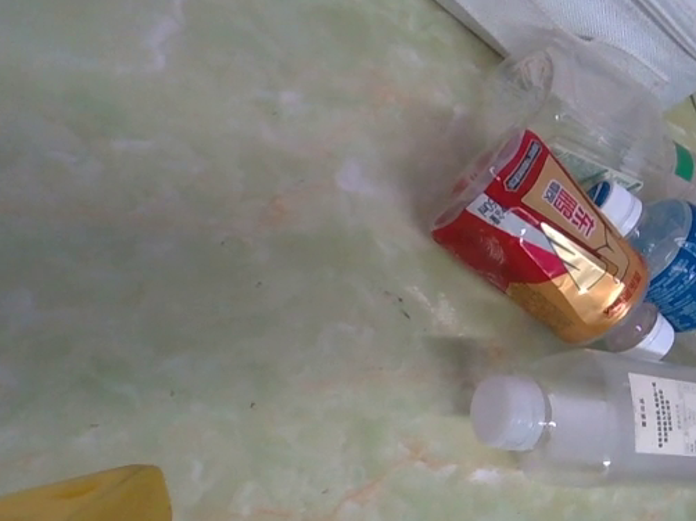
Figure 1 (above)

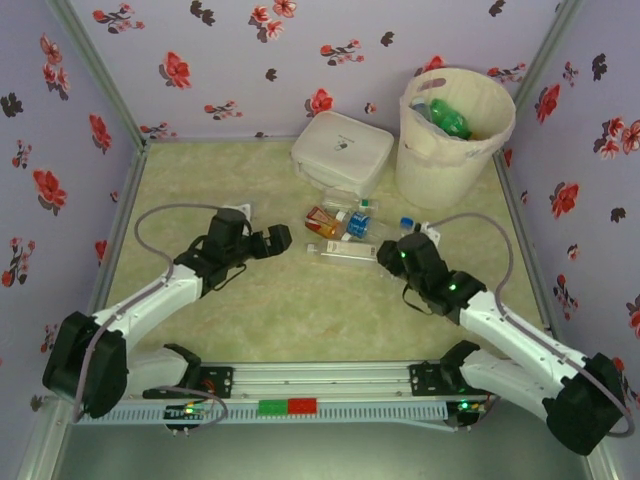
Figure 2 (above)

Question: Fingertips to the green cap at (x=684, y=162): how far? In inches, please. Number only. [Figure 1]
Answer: 11.7

